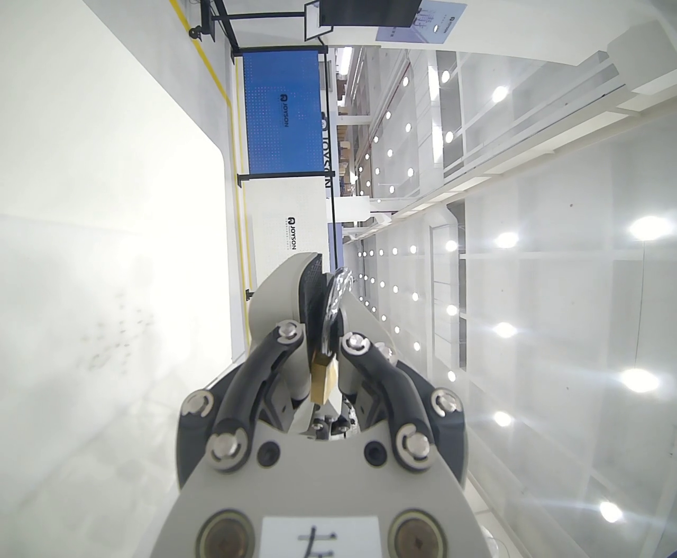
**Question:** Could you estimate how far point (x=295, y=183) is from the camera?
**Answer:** About 3.18 m.

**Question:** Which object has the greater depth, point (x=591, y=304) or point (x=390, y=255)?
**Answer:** Point (x=390, y=255).

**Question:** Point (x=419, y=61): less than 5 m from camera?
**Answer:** Nope.

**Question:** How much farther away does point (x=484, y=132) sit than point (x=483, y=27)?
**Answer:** About 2.96 m.

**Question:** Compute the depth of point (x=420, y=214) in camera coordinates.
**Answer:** About 8.35 m.

